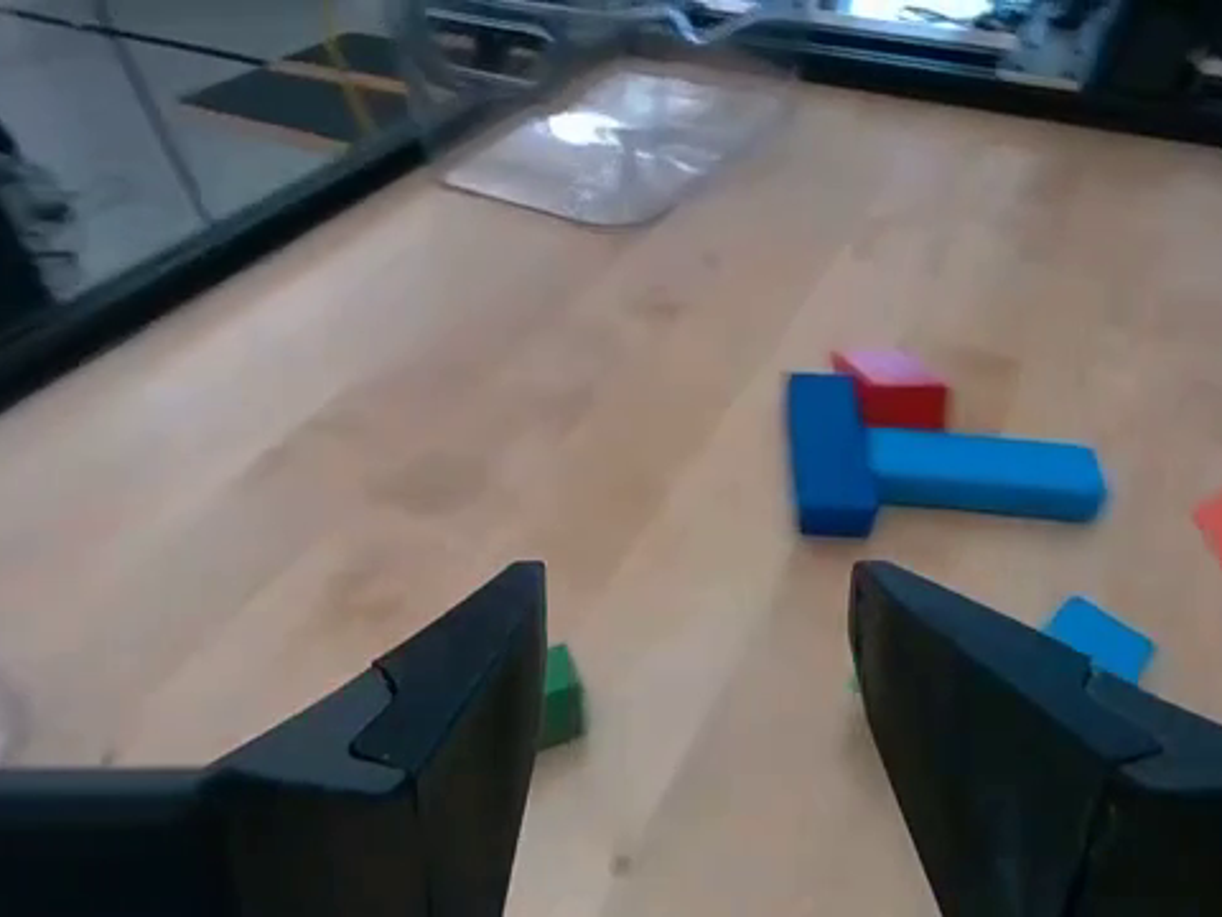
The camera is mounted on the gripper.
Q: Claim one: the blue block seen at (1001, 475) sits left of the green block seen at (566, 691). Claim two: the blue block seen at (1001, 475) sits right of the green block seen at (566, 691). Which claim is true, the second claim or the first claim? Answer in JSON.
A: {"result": "the second claim"}
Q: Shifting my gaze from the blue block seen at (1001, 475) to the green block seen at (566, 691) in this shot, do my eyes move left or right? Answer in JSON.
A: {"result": "left"}
